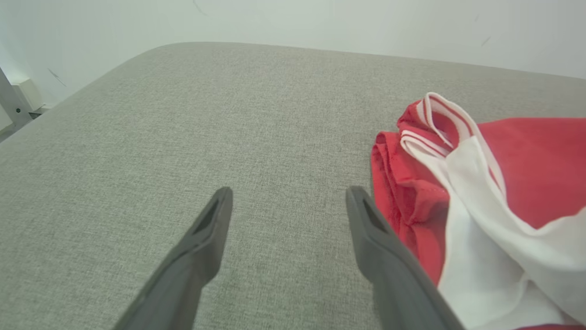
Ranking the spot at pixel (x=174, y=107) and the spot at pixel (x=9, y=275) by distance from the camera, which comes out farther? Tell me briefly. That would be the spot at pixel (x=174, y=107).
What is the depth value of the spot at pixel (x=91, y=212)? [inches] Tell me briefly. Its depth is about 7.1 inches.
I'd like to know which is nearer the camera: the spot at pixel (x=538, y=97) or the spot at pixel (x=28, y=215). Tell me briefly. the spot at pixel (x=28, y=215)
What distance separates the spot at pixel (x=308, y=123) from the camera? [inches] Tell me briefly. 9.9 inches or so.
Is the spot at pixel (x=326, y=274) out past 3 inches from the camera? Yes
